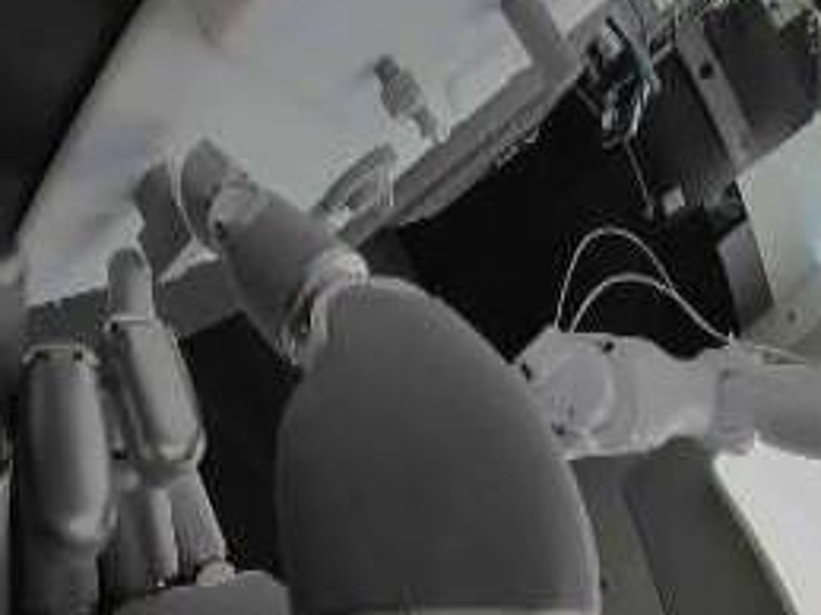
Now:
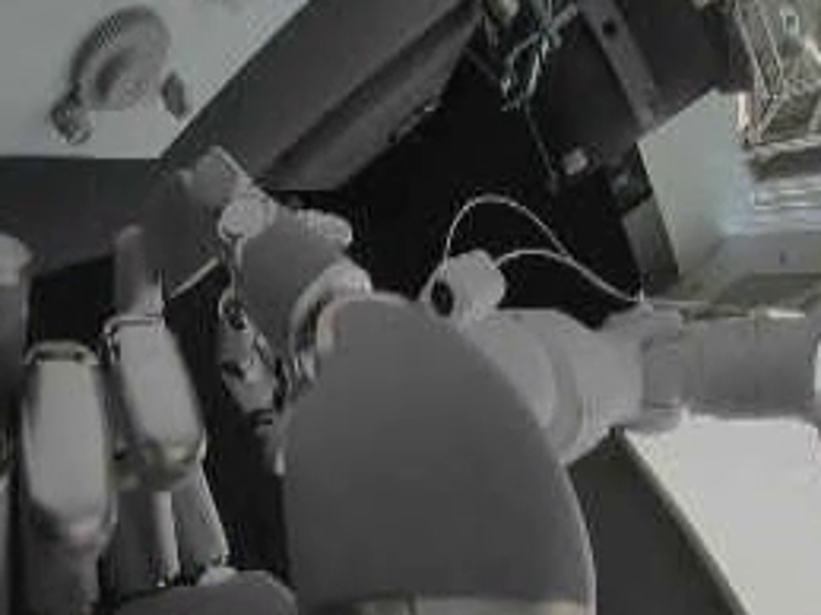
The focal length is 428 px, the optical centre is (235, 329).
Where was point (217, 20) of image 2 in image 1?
[420, 137]
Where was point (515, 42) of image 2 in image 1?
[615, 79]
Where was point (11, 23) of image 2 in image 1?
[316, 168]
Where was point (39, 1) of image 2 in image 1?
[338, 153]
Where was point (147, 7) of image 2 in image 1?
[387, 142]
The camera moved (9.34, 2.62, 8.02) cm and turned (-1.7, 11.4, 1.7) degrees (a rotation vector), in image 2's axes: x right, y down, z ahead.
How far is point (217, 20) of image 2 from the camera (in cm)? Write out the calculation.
Same point in image 1: (420, 137)
Lens distortion: too large to triangulate
Depth by eye ≈ 25.7 cm
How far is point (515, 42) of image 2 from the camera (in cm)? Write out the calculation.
Same point in image 1: (615, 79)
Lens distortion: too large to triangulate
Depth by eye ≈ 94.0 cm
